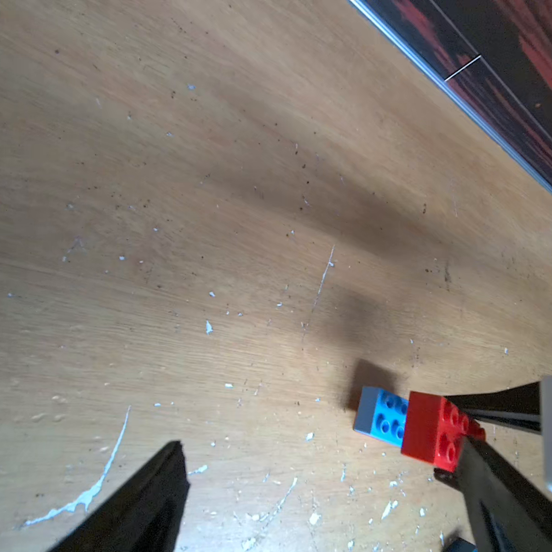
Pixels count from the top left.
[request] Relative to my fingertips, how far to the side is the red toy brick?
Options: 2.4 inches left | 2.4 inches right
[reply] 2.4 inches right
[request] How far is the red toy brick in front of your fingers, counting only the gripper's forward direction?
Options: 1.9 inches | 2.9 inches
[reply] 1.9 inches
